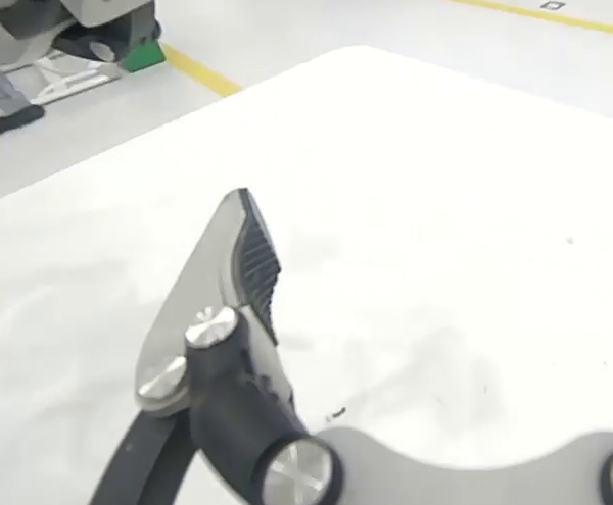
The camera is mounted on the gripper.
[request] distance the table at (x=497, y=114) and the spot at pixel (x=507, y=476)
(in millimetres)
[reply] 486 mm
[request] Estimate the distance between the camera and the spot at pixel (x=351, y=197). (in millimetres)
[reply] 453 mm
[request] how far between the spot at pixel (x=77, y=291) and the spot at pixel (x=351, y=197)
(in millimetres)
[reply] 228 mm
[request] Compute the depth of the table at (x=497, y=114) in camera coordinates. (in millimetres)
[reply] 471 mm
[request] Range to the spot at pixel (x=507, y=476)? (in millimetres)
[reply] 59 mm
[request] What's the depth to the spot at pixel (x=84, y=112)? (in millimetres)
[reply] 2589 mm
